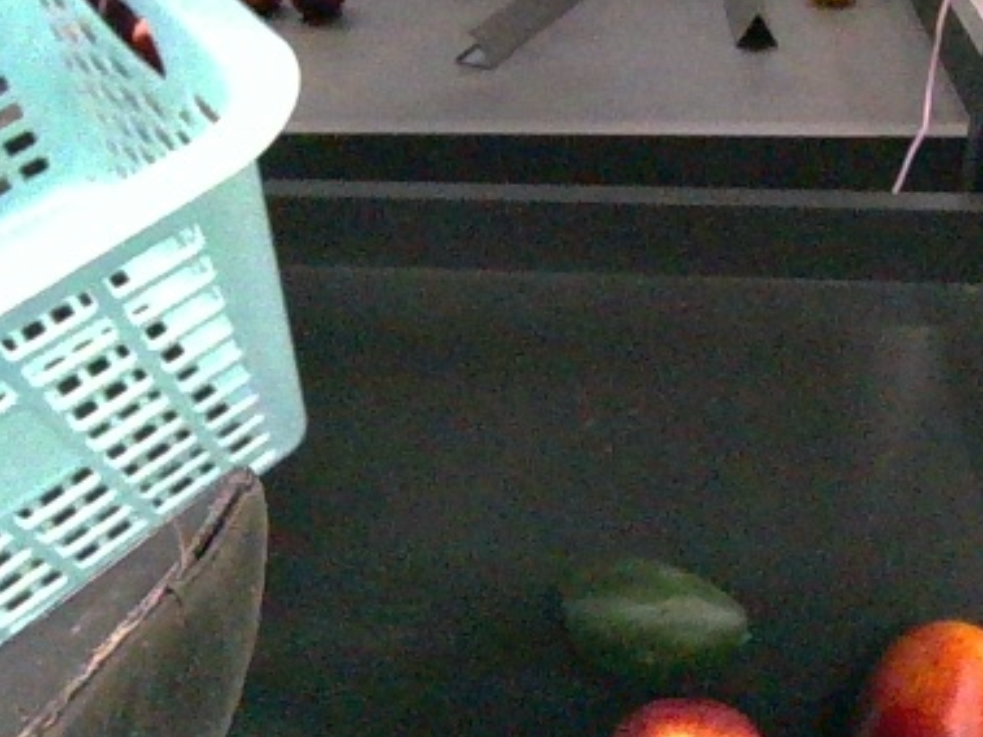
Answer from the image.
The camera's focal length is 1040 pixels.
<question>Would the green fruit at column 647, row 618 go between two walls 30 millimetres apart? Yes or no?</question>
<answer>no</answer>
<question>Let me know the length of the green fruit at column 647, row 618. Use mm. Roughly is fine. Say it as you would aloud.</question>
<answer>ninety-two millimetres</answer>
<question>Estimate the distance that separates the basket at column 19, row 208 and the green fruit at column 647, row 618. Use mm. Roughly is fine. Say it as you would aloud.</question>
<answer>three hundred sixty-seven millimetres</answer>
